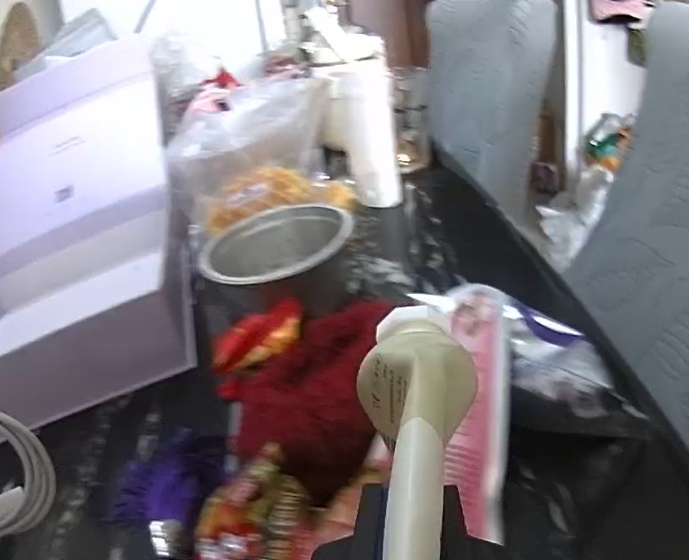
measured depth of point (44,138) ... 52.2 cm
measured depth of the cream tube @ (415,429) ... 9.0 cm
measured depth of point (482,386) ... 19.0 cm
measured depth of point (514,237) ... 38.4 cm
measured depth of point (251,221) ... 35.0 cm
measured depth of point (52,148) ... 51.0 cm
